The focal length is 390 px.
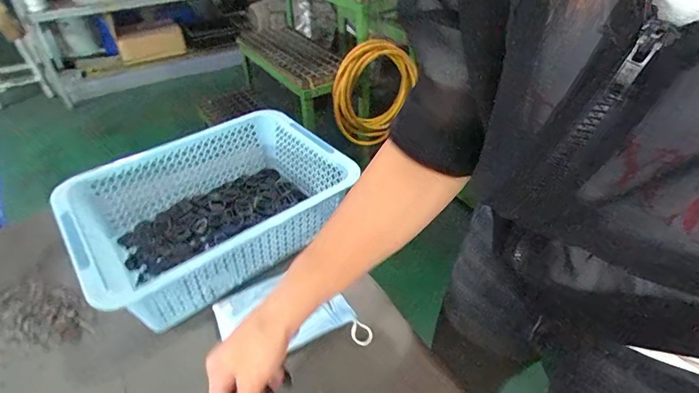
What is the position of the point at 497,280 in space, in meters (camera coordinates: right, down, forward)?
(0.171, 0.097, 0.455)

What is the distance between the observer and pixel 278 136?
2.535 feet

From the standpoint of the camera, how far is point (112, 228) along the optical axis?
65.7cm

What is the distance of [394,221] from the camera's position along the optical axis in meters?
0.354

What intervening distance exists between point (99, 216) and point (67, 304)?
14.6 cm

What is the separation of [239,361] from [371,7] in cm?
139.0

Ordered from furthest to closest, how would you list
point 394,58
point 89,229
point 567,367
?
point 394,58, point 89,229, point 567,367

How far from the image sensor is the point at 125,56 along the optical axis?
243.6cm

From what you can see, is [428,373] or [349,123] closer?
[428,373]

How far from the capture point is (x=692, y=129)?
15.9cm

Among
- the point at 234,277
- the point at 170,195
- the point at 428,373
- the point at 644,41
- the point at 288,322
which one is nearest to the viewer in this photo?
the point at 644,41

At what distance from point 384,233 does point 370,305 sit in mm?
216

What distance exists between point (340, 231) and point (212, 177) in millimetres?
470

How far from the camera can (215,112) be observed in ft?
6.738

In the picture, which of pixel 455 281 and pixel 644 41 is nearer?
pixel 644 41

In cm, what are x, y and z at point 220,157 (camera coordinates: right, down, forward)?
(-24.5, -7.3, 74.8)

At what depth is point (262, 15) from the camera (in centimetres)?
246.4

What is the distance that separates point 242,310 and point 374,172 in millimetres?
289

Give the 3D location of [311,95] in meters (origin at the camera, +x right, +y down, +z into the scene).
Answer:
(-0.142, -0.376, 1.468)

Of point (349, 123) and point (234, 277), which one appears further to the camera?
point (349, 123)

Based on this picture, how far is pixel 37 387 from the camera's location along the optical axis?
0.485 m

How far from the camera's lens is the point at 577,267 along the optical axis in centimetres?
31.2

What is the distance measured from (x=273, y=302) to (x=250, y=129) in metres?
0.505
